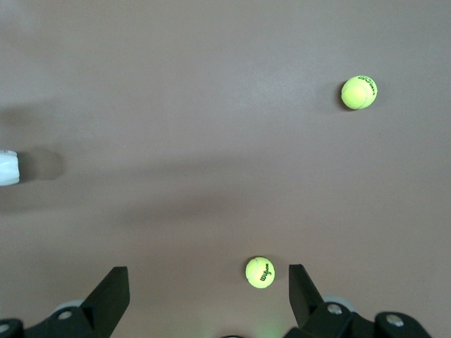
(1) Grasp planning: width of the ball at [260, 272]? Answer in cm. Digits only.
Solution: 6.9
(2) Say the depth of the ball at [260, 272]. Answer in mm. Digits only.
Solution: 619
